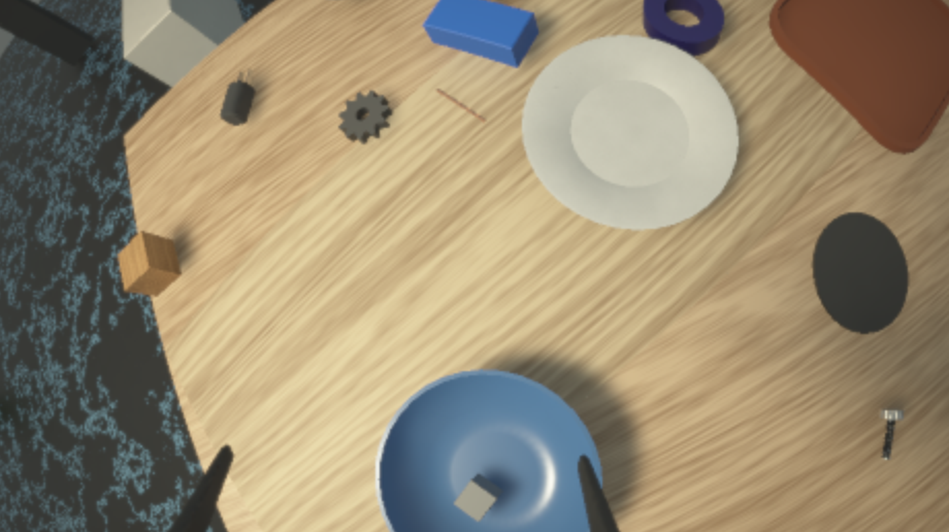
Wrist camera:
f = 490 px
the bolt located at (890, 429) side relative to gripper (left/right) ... right
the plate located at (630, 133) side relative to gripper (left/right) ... right
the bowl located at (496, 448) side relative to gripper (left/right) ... right
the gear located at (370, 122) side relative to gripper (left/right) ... left
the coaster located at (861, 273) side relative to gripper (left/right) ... right
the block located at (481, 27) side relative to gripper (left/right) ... right
